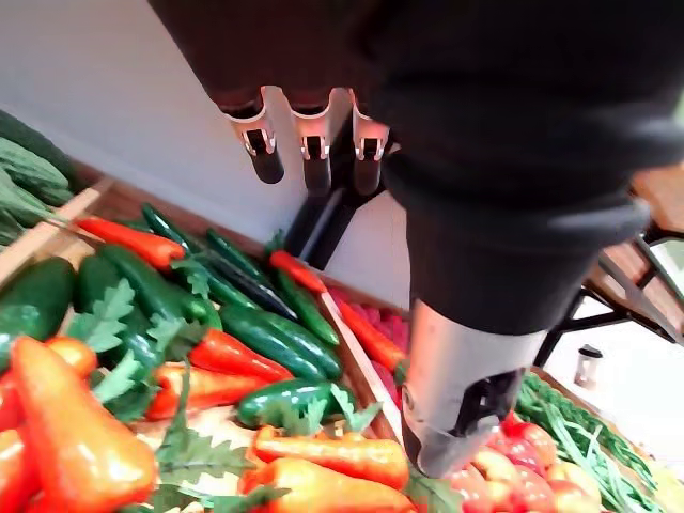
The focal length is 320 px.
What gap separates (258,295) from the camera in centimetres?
56.6

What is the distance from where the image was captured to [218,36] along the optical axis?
0.07 m

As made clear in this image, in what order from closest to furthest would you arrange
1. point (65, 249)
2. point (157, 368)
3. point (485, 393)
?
point (485, 393) → point (157, 368) → point (65, 249)

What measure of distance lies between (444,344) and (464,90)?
57 mm

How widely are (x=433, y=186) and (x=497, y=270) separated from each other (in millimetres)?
22

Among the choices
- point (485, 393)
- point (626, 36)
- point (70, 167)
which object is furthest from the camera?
point (70, 167)

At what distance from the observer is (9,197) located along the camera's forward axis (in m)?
0.39

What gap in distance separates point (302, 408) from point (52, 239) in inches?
14.73

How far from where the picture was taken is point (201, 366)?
394 mm

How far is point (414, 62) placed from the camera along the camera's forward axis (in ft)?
0.18

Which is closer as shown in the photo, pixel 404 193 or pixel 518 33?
pixel 518 33

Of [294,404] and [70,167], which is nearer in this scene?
[294,404]

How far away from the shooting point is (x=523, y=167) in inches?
2.15

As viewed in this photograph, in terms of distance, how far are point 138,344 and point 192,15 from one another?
0.35 metres

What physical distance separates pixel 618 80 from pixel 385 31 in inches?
1.40

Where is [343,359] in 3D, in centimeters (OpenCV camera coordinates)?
(-1.3, 15.6, 54.2)

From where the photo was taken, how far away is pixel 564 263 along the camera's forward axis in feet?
0.22

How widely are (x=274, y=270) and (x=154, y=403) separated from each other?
383mm

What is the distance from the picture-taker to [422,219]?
7.0 centimetres

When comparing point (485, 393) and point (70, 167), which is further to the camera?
point (70, 167)

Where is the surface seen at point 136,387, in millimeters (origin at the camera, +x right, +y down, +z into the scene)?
(-197, 111, 297)

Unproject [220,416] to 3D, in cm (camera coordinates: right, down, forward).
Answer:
(-15.3, 17.6, 38.1)

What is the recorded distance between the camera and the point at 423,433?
0.318 feet
